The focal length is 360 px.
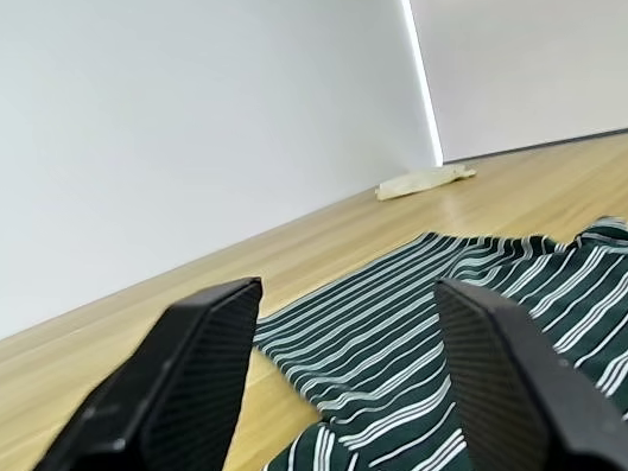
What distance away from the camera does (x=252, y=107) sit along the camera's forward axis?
697mm

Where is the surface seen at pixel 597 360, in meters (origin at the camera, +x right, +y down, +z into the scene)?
(0.148, 0.065, 0.176)

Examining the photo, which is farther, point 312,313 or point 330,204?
point 330,204

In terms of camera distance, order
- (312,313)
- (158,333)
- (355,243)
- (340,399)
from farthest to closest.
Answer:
(355,243) > (312,313) > (340,399) > (158,333)

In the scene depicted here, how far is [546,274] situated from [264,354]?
232mm

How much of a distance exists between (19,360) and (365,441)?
0.482 meters

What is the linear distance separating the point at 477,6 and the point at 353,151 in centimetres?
41.3

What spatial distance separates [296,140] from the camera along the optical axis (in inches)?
29.76

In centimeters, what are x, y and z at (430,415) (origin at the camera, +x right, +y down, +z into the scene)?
(6.0, 9.3, 18.0)

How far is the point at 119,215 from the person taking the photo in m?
0.604

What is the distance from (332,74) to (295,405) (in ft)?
2.351

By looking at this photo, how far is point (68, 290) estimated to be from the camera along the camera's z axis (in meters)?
0.584

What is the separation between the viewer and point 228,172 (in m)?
0.690

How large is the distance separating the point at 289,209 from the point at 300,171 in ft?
0.279

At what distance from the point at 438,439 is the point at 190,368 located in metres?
0.151

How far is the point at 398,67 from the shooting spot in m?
0.862

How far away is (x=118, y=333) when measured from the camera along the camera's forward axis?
17.60 inches

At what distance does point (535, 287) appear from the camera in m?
0.253

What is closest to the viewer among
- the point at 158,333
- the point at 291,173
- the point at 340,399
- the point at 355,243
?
the point at 158,333

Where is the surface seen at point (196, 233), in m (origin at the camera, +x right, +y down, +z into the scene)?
(-0.213, -0.004, 0.674)

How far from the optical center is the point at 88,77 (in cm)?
56.6

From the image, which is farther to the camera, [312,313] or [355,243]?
[355,243]
